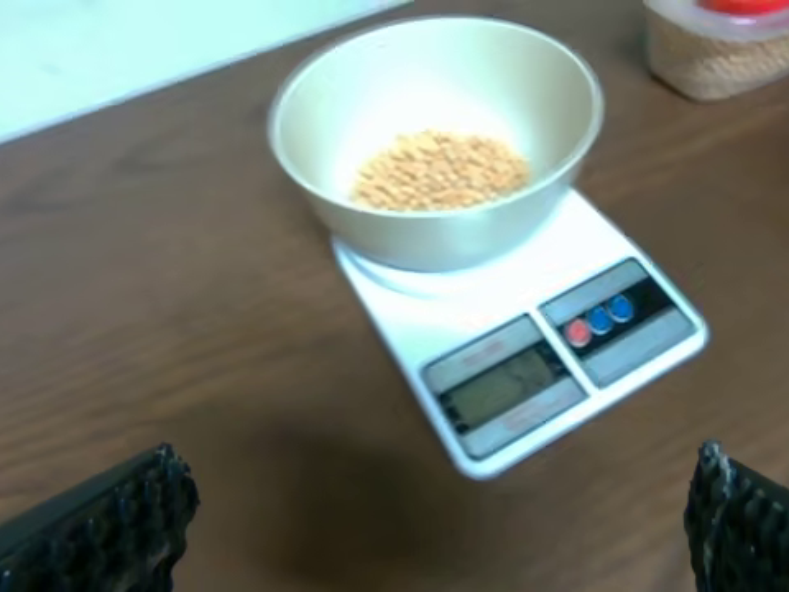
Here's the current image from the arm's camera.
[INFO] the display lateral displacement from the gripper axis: right: 3.2 cm
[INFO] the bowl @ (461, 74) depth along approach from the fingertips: 28.8 cm
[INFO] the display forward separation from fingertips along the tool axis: 15.0 cm
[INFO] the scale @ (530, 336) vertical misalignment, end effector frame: down: 6.9 cm
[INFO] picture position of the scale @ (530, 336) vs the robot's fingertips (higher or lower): higher
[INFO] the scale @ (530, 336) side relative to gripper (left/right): right
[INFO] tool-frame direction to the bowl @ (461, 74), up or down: up
